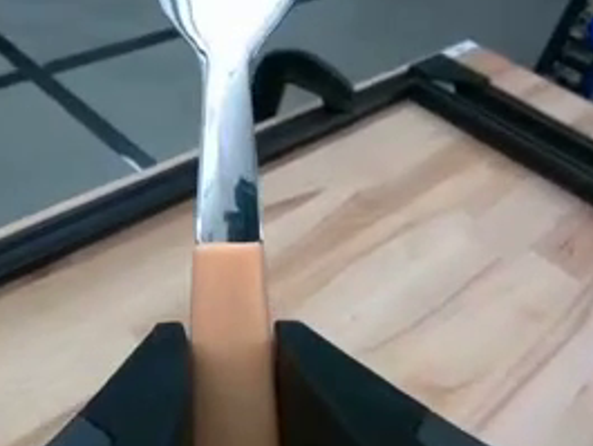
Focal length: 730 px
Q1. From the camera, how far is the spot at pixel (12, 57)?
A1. That's 85.4 in.

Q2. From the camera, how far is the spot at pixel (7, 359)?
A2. That's 14.9 in.

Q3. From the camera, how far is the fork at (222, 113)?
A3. That's 4.6 in.

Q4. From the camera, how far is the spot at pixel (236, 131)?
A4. That's 4.5 in.

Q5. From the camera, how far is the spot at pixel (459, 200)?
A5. That's 24.4 in.

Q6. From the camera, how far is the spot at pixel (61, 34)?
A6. That's 92.7 in.

